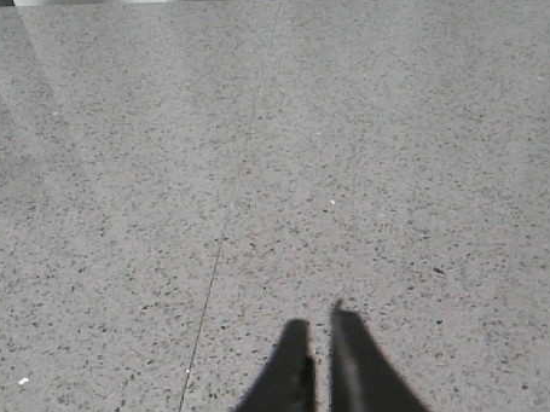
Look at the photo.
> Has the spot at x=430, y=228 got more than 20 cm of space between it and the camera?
Yes.
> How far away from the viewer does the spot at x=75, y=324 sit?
Roughly 31.6 cm.
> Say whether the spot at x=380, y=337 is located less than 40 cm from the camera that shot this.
Yes.
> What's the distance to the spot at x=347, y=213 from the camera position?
Roughly 35.5 cm.
